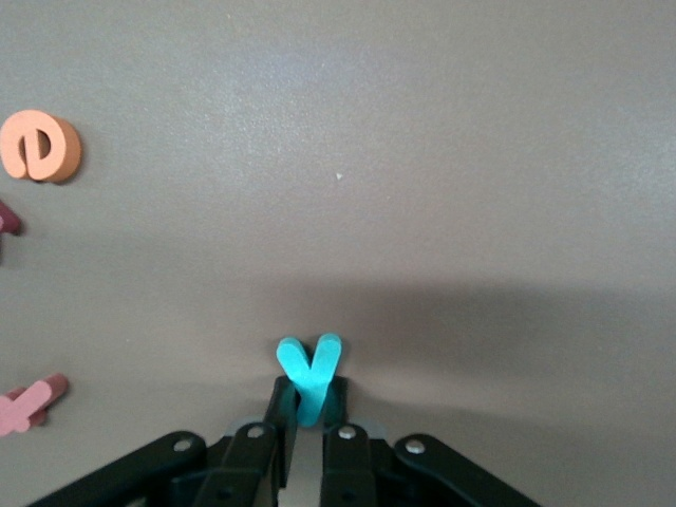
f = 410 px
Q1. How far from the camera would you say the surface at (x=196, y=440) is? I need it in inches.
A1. 4.4 in.

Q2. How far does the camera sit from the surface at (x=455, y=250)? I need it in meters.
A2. 0.151 m.

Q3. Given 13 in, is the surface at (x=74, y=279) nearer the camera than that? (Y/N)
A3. Y.

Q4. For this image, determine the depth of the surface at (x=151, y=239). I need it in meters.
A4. 0.159 m.

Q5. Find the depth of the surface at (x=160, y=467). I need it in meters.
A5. 0.100 m.

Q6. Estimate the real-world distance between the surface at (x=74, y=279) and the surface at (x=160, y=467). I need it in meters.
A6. 0.099 m.

